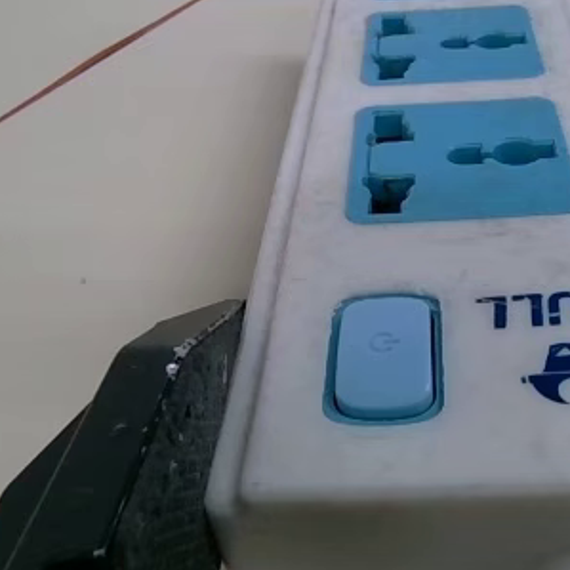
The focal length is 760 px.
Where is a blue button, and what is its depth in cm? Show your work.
Pixel: (384, 355)
Edge pixels: (336, 358), (433, 358)
Apparent size = 433 - 336 = 97 px
Actual size ≈ 1.1 cm
Distance from the camera = focal length * actual size / apparent size = 760 * 1.1 / 97 = 8.6 cm
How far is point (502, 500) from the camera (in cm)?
7.2
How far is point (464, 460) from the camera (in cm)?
7.4
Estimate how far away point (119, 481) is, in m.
0.061
